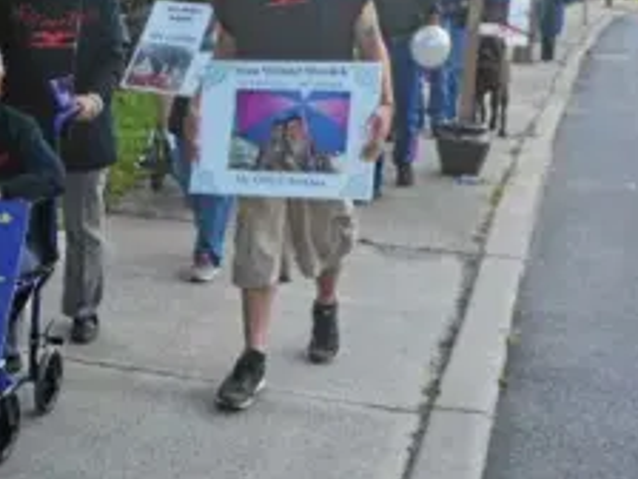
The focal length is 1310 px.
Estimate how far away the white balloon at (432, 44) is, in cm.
864.8
